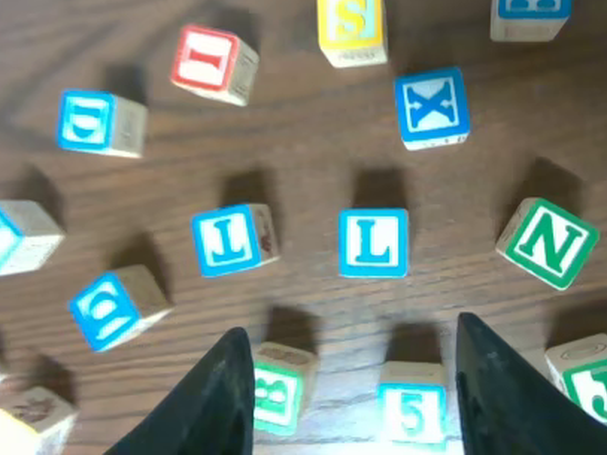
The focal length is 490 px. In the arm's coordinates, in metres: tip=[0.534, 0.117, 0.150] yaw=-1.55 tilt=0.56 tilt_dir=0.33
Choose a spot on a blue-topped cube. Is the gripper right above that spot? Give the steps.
Blue-topped cube: pixel (428, 91)
Where the gripper would land: (397, 283)
Gap right in the image ≈ 0.017 m
Gap up in the image ≈ 0.088 m
Image right, in the arm's axes = (cos(yaw), sin(yaw)) = (cos(-1.55), sin(-1.55)) = (0.021, -1.000)
Image up, in the arm's axes = (-sin(yaw), cos(yaw)) = (1.000, 0.021)
Move = gap right × image right + gap up × image up = 0.017 × (0.021, -1.000) + 0.088 × (1.000, 0.021) = (0.088, -0.015) m
New position = tip + move = (0.534, 0.117) + (0.088, -0.015) = (0.622, 0.102) m
Length of the move = √(0.088² + (-0.015)²) = 0.089 m
Lined up (within 0.02 m)? 0.089 ≥ 0.02, so no
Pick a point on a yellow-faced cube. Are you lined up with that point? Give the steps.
Yellow-faced cube: pixel (352, 35)
Where the gripper would land: (397, 283)
Gap right in the image ≈ -0.017 m
Gap up in the image ≈ 0.116 m
Image right, in the arm's axes = (cos(yaw), sin(yaw)) = (cos(-1.55), sin(-1.55)) = (0.021, -1.000)
Image up, in the arm's axes = (-sin(yaw), cos(yaw)) = (1.000, 0.021)
Move = gap right × image right + gap up × image up = -0.017 × (0.021, -1.000) + 0.116 × (1.000, 0.021) = (0.116, 0.019) m
New position = tip + move = (0.534, 0.117) + (0.116, 0.019) = (0.650, 0.136) m
Length of the move = √(0.116² + 0.019²) = 0.118 m
Lined up (within 0.02 m)? 0.118 ≥ 0.02, so no
